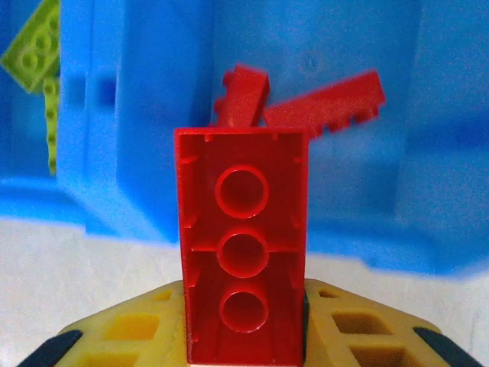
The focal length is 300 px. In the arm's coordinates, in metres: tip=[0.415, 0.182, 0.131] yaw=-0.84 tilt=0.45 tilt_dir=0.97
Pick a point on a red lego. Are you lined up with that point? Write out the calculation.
Red lego: at (241, 245)
Spot straight below the gripper: (245, 297)
Error right in the image ~ 0.000 m
Error up in the image ~ 0.020 m
Image right, in the arm's axes = (cos(yaw), sin(yaw)) = (cos(-0.84), sin(-0.84)) = (0.667, -0.745)
Image up, in the arm's axes = (-sin(yaw), cos(yaw)) = (0.745, 0.667)
Move = error right * image right + error up * image up = 0.000 * (0.667, -0.745) + 0.020 * (0.745, 0.667) = (0.015, 0.013) m
Target = tip + move = (0.415, 0.182) + (0.015, 0.013) = (0.430, 0.195) m
Length of the move = sqrt(0.015**2 + 0.013**2) = 0.01985 m
Lined up (within 0.02 m)? 0.01985 < 0.02, so yes
